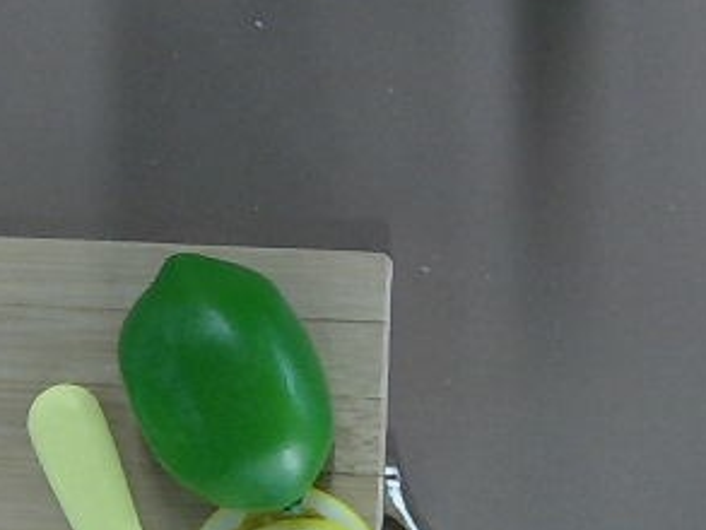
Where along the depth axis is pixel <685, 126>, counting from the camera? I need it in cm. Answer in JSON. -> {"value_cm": 33.7}
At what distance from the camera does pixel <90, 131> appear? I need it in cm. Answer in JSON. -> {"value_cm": 34.6}
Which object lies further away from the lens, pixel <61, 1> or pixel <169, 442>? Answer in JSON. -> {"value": "pixel <61, 1>"}
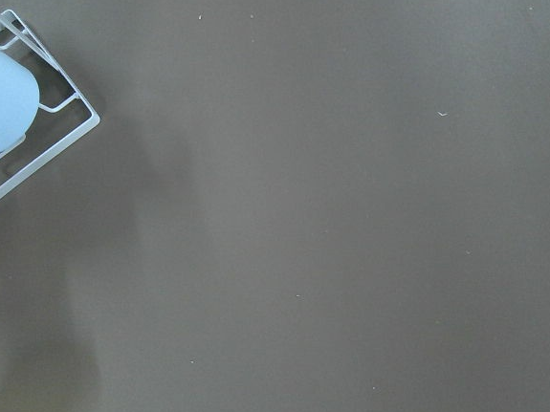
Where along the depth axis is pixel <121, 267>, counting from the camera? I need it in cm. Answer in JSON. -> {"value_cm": 37.4}
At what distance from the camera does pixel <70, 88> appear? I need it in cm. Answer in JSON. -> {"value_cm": 39.5}
